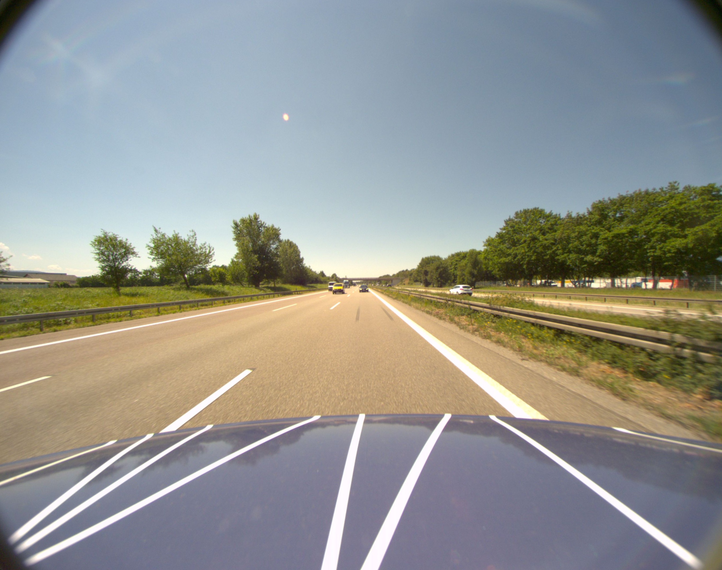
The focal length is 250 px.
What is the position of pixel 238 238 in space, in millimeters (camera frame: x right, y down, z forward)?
(-24956, -9905, 51083)

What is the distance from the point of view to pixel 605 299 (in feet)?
78.8

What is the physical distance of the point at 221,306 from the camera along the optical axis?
890 inches

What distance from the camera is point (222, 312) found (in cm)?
1736

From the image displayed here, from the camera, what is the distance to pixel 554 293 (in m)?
29.9

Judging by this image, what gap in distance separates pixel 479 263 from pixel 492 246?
9.47m

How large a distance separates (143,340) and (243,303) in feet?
60.8

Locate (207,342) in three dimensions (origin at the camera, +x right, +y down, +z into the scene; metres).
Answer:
(-4.86, 1.71, 7.98)

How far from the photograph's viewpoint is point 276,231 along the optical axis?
51502 mm

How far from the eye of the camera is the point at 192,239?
2880cm

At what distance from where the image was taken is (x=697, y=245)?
28.3m

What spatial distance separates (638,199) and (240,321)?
51.6 meters

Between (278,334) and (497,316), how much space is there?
24.0 ft

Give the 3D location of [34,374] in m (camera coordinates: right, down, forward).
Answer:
(-6.95, 1.84, 5.38)

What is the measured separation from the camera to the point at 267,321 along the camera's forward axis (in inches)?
492

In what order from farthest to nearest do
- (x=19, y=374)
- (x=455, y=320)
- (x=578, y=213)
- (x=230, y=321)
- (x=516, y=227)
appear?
(x=516, y=227), (x=578, y=213), (x=230, y=321), (x=455, y=320), (x=19, y=374)

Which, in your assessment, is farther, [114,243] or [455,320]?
[114,243]

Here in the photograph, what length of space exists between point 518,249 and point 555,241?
7.43 metres

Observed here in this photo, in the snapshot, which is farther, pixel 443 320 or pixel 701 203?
pixel 701 203

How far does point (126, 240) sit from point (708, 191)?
61.8 metres

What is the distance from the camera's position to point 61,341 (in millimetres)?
8905

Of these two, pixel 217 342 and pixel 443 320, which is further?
pixel 443 320

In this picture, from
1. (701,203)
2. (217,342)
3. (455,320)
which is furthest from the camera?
(701,203)
